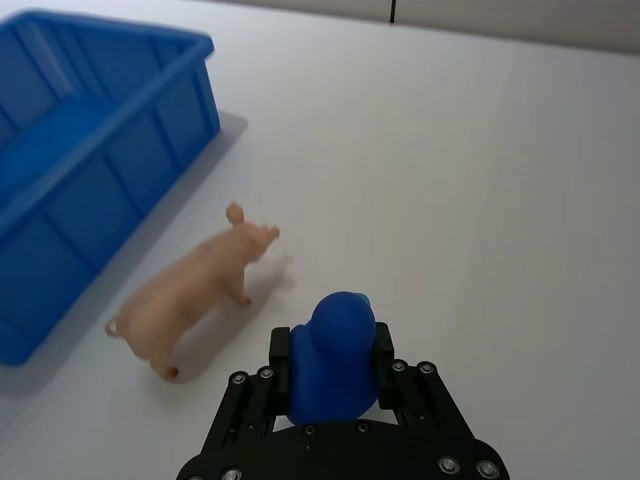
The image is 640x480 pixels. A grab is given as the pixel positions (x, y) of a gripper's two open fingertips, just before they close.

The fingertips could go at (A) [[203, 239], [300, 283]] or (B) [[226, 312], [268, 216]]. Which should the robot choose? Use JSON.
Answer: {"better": "A", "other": "finger_hits_object"}

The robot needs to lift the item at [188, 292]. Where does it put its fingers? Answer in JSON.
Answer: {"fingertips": [[117, 306], [214, 377]]}

